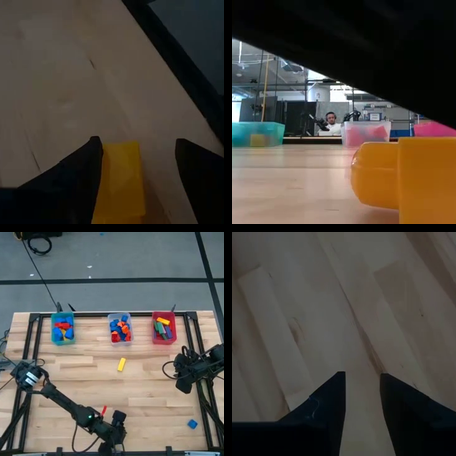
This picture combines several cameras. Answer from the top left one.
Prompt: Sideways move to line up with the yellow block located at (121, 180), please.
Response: It comes to 1.1 cm to the left.

